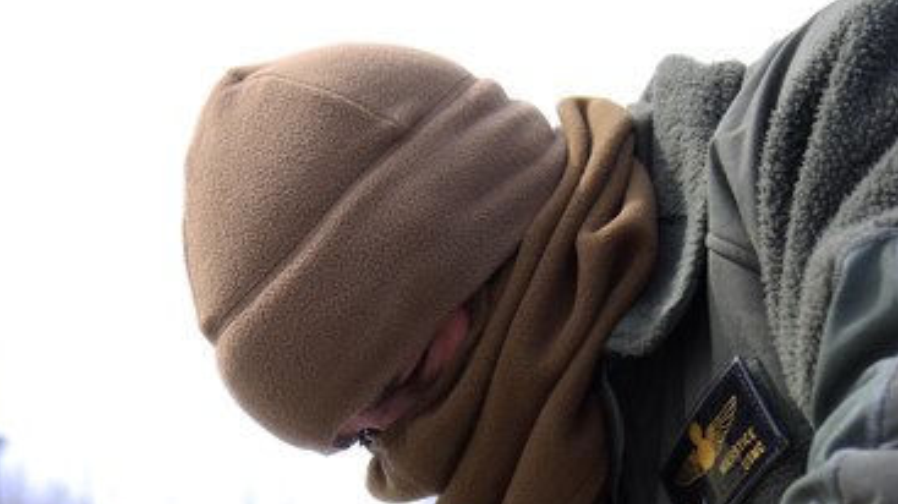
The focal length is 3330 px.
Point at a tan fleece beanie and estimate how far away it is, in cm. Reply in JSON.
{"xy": [348, 221], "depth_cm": 185.2}
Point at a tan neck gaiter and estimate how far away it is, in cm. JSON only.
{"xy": [534, 368], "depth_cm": 183.8}
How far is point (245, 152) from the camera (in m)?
1.873
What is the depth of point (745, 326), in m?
1.791
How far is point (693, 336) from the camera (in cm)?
182.7
